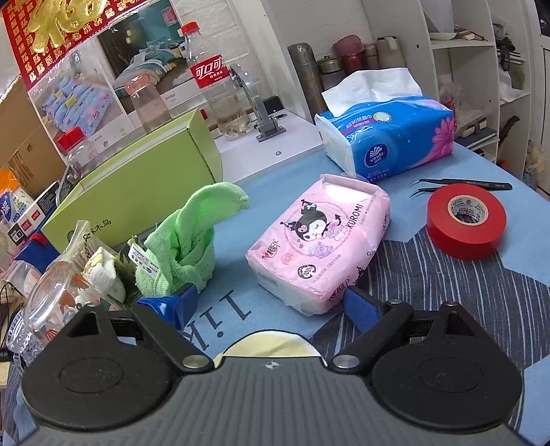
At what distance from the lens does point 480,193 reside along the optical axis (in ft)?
0.533

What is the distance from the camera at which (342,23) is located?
19.20 inches

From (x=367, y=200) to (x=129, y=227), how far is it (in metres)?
0.291

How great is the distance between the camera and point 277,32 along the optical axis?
32.0 cm

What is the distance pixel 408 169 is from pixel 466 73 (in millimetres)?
726

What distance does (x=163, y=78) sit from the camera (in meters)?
0.470

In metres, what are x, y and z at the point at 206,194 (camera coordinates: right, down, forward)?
(-0.049, -0.023, 0.185)

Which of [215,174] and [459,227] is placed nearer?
[459,227]

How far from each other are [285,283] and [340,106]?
0.202 metres

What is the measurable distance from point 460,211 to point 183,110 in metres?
0.491

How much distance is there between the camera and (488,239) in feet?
0.431

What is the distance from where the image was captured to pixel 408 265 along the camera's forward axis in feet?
0.547

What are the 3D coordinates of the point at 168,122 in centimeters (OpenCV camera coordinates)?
(-19.3, -18.9, 42.1)

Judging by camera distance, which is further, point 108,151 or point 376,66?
point 376,66

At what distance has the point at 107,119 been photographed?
46.7cm

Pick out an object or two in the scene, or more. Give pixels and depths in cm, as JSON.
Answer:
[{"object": "blue tissue pack", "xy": [392, 137], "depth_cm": 21.1}, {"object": "pink tissue pack", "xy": [320, 240], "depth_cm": 16.5}, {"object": "knotted green towel", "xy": [189, 240], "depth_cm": 20.1}]

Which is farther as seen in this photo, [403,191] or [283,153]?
[283,153]

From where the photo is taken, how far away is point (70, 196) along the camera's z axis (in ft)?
1.168
